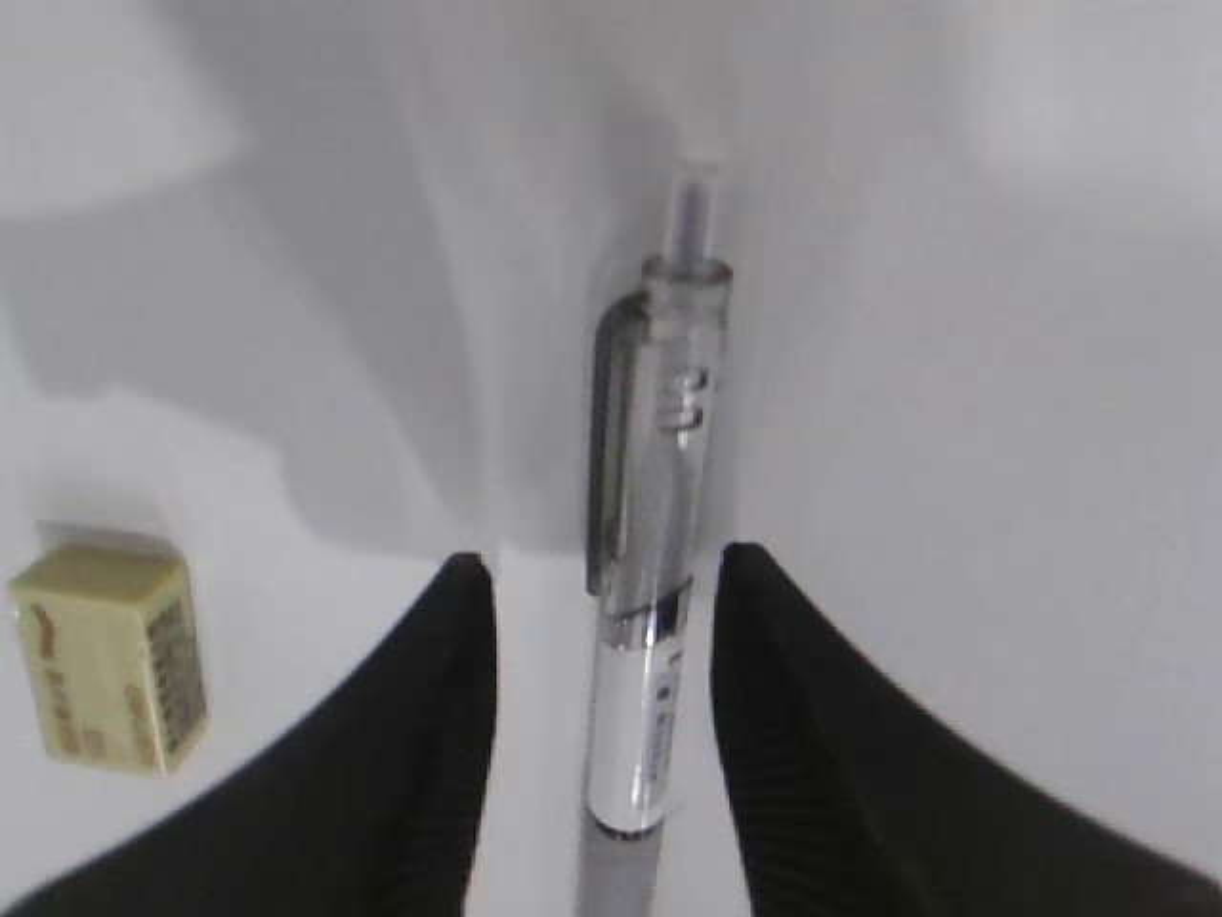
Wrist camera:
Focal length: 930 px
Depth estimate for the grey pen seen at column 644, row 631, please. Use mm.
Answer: The grey pen seen at column 644, row 631 sits about 126 millimeters away.
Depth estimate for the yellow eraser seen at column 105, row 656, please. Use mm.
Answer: The yellow eraser seen at column 105, row 656 sits about 136 millimeters away.
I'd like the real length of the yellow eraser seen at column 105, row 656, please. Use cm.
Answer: That's around 3 centimeters.
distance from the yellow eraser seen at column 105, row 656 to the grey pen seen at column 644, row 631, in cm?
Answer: Approximately 8 centimeters.
